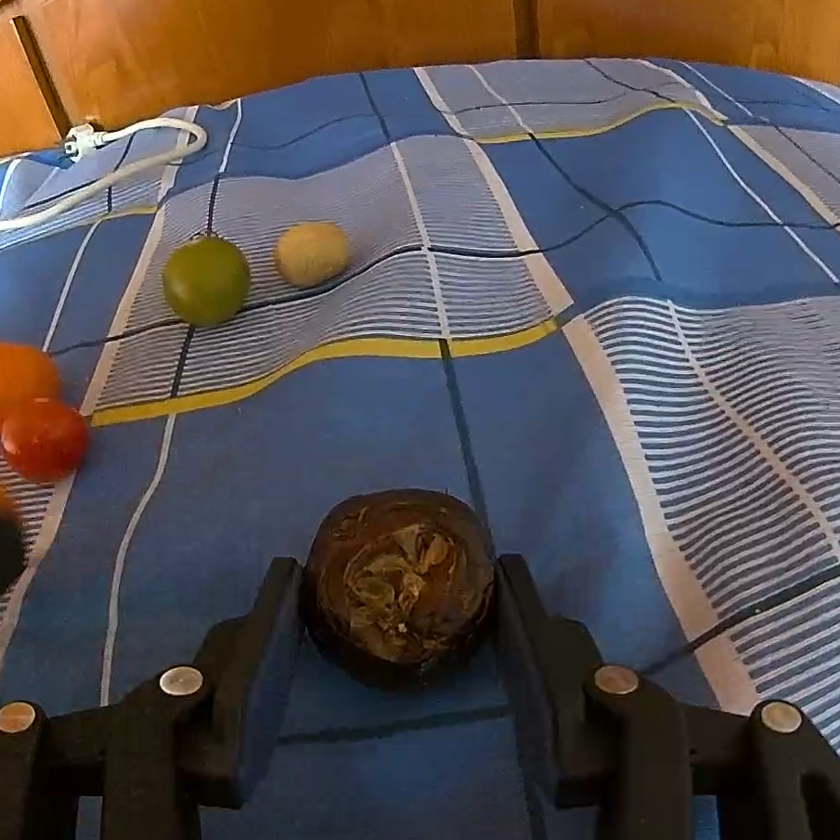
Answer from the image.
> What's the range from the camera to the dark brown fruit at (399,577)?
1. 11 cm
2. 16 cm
1. 11 cm
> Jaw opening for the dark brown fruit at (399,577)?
4 cm
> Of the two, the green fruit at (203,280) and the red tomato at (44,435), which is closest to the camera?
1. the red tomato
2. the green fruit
1. the red tomato
